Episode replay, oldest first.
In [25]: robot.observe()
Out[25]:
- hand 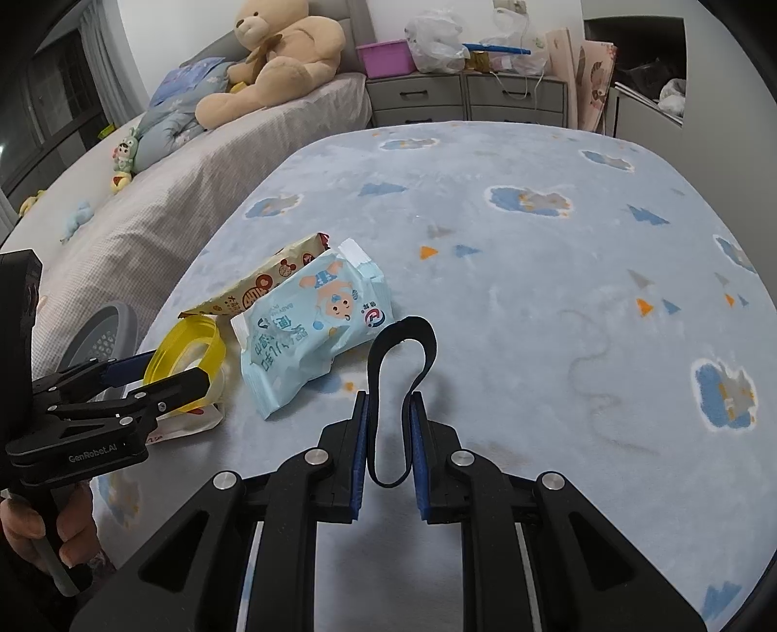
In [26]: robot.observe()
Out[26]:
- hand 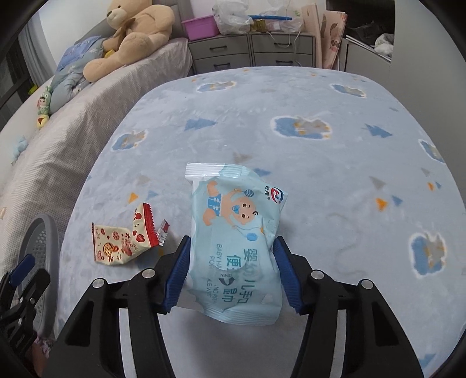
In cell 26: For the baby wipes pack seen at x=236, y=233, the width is 2.0 inches.
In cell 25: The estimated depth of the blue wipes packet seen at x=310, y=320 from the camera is 6.4 inches.
